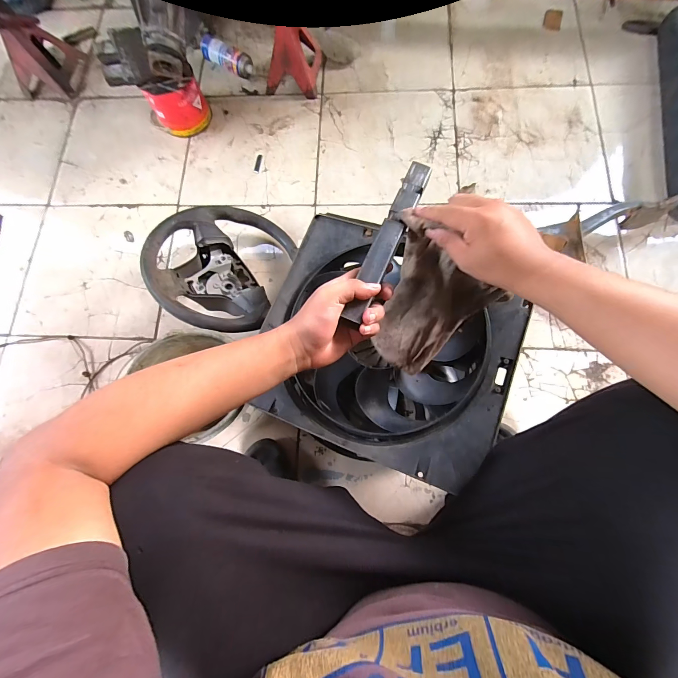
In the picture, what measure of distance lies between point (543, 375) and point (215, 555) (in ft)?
2.549

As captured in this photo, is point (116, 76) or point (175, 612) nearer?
point (175, 612)

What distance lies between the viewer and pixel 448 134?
3.022 feet

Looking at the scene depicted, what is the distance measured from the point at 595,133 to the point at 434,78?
0.478 meters

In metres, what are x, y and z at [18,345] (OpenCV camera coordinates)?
(-0.845, 0.017, 0.849)

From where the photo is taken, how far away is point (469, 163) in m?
0.902

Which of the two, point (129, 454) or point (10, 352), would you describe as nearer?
point (129, 454)

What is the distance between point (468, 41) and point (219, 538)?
1.366 m

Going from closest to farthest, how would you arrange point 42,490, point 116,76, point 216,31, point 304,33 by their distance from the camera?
1. point 42,490
2. point 116,76
3. point 304,33
4. point 216,31

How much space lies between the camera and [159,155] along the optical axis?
0.950m

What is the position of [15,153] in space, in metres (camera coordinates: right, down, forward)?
(-0.930, -0.534, 0.925)

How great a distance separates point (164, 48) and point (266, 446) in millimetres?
913

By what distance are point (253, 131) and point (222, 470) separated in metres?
0.975

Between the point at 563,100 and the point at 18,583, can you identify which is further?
the point at 563,100

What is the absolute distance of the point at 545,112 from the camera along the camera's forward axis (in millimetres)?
915

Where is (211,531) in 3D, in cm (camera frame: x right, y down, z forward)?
(-11.5, 17.4, 29.1)

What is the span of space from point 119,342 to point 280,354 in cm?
69.5

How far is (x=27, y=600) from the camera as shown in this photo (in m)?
0.201

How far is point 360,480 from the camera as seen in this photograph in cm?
72.1

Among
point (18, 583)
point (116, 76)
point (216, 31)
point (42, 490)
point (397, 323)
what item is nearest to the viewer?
point (18, 583)

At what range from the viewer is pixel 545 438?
36.1 cm

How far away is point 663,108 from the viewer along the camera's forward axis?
0.839 m

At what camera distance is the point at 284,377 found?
375mm
